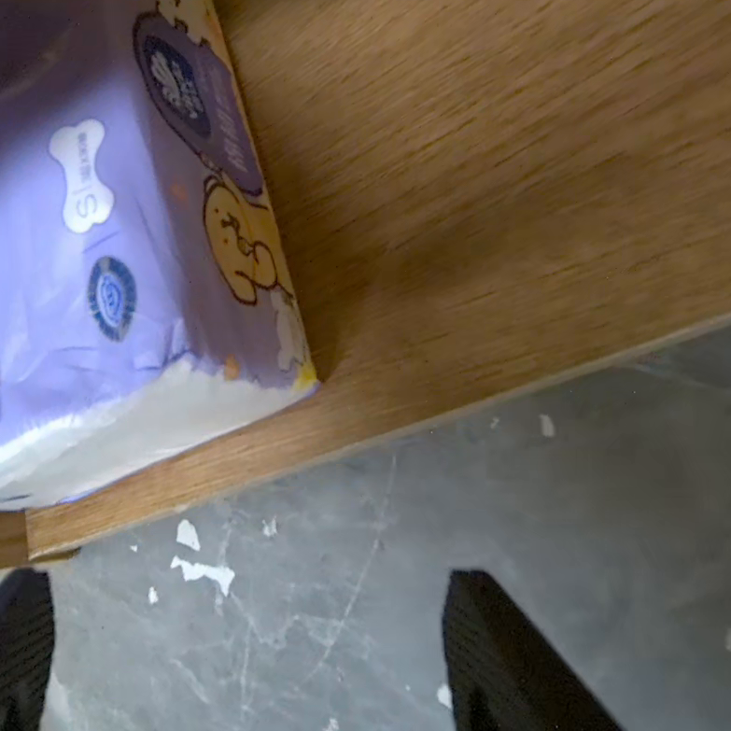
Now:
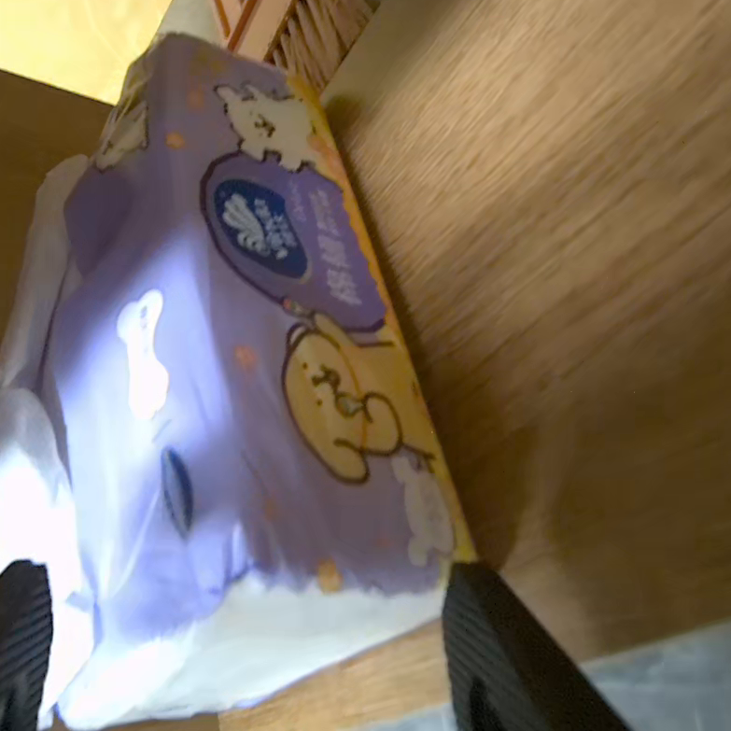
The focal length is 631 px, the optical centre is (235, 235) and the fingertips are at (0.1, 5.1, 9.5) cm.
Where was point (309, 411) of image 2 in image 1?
[220, 246]
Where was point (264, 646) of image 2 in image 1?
[156, 424]
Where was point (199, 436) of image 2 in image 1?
[143, 249]
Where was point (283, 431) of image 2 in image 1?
[206, 257]
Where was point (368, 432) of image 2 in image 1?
[256, 270]
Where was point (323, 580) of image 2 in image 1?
[227, 369]
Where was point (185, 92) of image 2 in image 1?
out of view
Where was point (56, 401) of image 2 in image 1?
out of view
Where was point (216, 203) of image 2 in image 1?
[145, 54]
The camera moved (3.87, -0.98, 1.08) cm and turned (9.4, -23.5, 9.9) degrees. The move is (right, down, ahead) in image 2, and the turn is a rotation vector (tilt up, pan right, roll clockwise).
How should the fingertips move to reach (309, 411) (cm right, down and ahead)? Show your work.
Same point in image 1: (220, 246)
Lens distortion: small
Without the rotation = (220, 246) rotated by (-9.4, 23.5, -9.9) degrees = (505, 335)
Parallax in x = 505 - 309 = 196 px
Pixels from centre = 505 - 235 = 270 px
Depth = (focal length * move right - pixels from centre * move ahead) / parallax = (631 * 3.87 - 270 * 1.08) / 196 = (2441.97 - 291.6) / 196 = 2150.37 / 196 = 11.0 cm
Right of the camera ~ 1.3 cm
Down from the camera ~ 2.9 cm
From the fingertips = (right, down, depth) - fingertips = (1.3, 2.9, 11.0) - (0.1, 5.1, 9.5) = (1.2, -2.2, 1.5) cm
Between the fingers? no
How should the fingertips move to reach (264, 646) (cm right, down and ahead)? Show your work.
Same point in image 1: (156, 424)
Lens distortion: small
Without the rotation = (156, 424) rotated by (-9.4, 23.5, -9.9) degrees = (472, 545)
Parallax in x = 472 - 264 = 208 px
Pixels from centre = 472 - 235 = 237 px
Depth = (focal length * move right - pixels from centre * move ahead) / parallax = (631 * 3.87 - 237 * 1.08) / 208 = (2441.97 - 255.96) / 208 = 2186.01 / 208 = 10.5 cm
Right of the camera ~ 0.5 cm
Down from the camera ~ 6.4 cm
From the fingertips = (right, down, depth) - fingertips = (0.5, 6.4, 10.5) - (0.1, 5.1, 9.5) = (0.4, 1.3, 1.0) cm
Between the fingers? maybe
